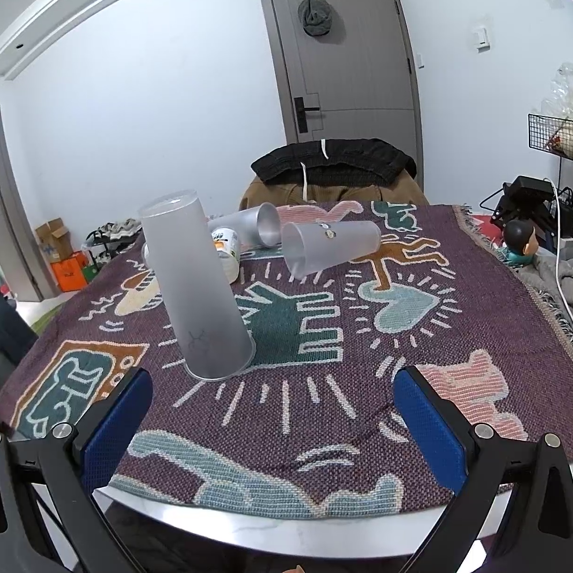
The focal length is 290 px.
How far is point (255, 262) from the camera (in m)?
0.52
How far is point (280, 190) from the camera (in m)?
0.83
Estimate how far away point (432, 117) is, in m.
1.27
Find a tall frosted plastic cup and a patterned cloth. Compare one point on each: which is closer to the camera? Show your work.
Tall frosted plastic cup: at (216, 343), depth ≈ 27.6 cm
Patterned cloth: at (304, 436), depth ≈ 22.2 cm
Depths: 22.2 < 27.6
Closer to the camera: patterned cloth
